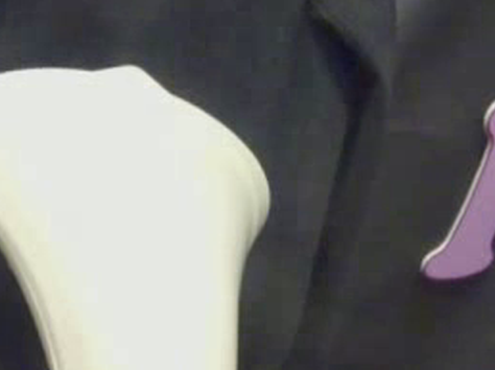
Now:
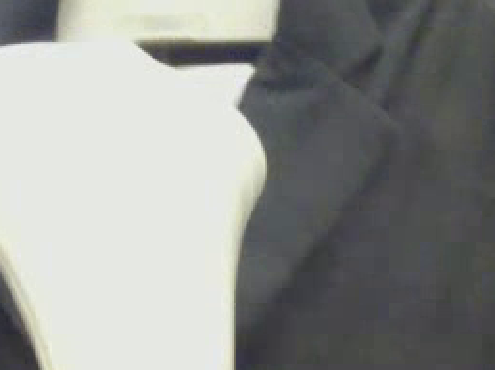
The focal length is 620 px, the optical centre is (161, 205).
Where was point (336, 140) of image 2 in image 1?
out of view
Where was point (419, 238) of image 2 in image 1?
out of view
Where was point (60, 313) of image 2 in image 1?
moved
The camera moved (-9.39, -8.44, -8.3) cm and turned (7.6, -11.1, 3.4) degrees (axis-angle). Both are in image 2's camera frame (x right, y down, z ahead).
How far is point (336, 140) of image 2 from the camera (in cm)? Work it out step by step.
Match in image 1: out of view, so can't triangulate
Depth ≈ 28.0 cm
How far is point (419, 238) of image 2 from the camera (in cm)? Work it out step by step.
Match in image 1: out of view, so can't triangulate
Depth ≈ 28.5 cm
